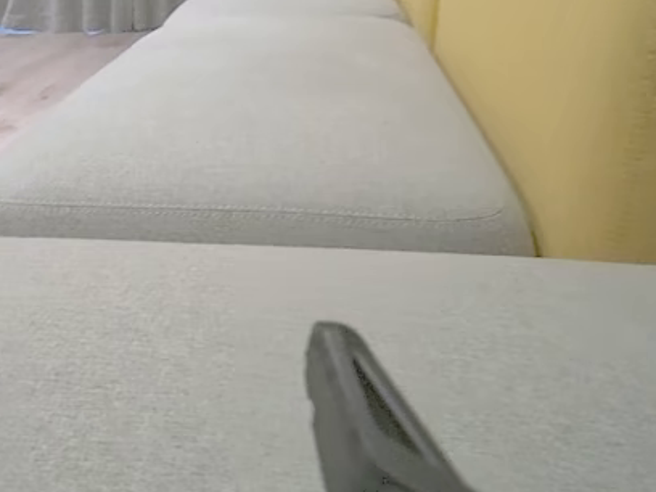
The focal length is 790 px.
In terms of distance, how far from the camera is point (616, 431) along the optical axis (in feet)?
1.217

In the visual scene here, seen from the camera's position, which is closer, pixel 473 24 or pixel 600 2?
pixel 600 2

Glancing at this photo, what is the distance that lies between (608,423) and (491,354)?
6.2 centimetres

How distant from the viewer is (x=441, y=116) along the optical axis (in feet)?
3.138

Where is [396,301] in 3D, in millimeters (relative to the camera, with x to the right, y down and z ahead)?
(36, 31, 467)

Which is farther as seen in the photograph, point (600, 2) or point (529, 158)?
point (529, 158)

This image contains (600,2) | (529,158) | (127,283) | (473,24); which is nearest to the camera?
(127,283)

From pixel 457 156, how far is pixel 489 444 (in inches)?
20.50

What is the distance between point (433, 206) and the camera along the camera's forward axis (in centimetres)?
74.9

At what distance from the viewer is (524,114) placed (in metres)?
0.880

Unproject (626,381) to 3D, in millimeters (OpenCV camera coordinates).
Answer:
(132, 61, 408)

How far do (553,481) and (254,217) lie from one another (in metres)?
0.426

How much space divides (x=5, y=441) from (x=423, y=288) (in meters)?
0.253

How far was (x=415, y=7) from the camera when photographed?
6.045 feet

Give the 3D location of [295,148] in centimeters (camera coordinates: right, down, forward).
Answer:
(-3.2, -9.7, 80.8)

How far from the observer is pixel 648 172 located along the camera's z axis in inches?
26.12

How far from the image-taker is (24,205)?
2.373ft

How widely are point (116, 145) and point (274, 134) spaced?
0.165 meters

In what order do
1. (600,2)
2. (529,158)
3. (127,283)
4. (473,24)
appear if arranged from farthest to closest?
(473,24)
(529,158)
(600,2)
(127,283)

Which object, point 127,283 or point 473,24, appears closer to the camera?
point 127,283

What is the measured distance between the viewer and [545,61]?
0.818 metres

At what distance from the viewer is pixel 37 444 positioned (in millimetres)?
323

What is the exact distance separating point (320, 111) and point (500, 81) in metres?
0.223
